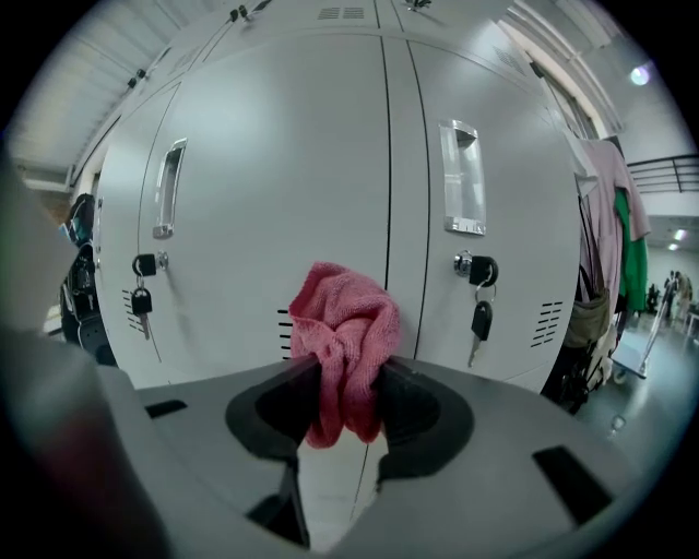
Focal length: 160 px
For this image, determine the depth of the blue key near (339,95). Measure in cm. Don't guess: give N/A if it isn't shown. N/A
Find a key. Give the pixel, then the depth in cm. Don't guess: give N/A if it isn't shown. (481,319), 10.0 centimetres
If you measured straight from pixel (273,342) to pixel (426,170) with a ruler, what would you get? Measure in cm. ~18.8 centimetres
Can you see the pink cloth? yes
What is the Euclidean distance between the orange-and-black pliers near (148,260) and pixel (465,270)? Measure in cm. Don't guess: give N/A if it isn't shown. N/A
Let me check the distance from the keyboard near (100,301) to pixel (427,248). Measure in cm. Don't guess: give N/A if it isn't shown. N/A
